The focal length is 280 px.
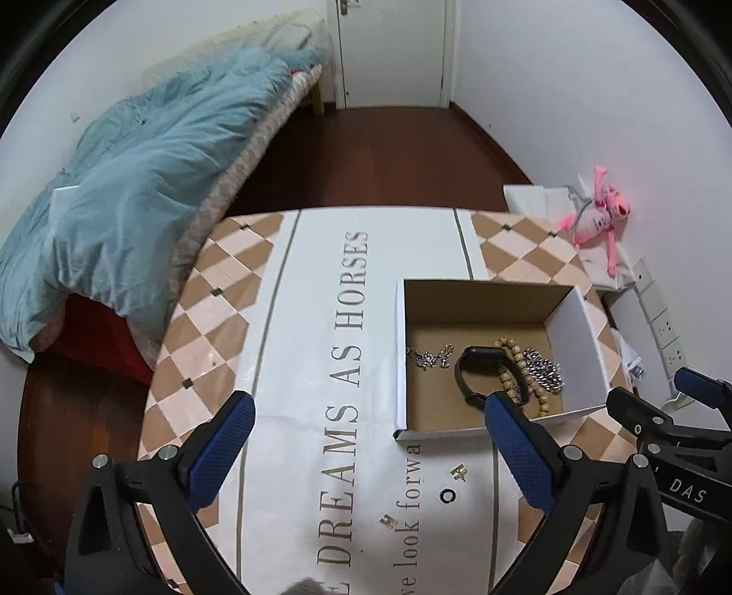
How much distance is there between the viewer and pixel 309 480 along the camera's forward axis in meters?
0.20

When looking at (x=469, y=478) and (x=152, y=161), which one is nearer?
(x=469, y=478)

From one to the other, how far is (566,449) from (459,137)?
192.8cm

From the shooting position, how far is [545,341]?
0.862 feet

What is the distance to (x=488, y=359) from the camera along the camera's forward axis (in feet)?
0.75

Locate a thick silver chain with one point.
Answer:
(544,371)

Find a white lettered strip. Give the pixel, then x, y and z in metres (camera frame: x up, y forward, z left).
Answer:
(352, 320), at (-0.009, 0.289, 0.016)

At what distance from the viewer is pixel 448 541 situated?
0.17 metres

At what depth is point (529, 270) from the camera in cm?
31.8

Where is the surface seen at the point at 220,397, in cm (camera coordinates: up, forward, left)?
(-8.7, 24.4, 14.7)

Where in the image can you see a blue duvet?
(128, 174)

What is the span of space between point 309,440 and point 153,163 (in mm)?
444

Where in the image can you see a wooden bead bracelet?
(514, 357)

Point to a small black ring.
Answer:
(447,496)

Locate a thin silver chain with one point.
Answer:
[427, 357]

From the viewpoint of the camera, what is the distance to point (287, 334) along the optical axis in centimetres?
28.2

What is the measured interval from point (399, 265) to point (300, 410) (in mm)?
194

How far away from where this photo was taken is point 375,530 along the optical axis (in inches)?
7.09

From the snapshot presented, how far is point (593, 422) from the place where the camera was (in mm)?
210

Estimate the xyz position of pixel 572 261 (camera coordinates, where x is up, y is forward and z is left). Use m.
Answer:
(0.072, 0.326, -0.297)

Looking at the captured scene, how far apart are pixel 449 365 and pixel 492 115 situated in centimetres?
171.3

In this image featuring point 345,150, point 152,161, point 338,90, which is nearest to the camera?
point 152,161

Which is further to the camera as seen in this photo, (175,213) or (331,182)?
(331,182)
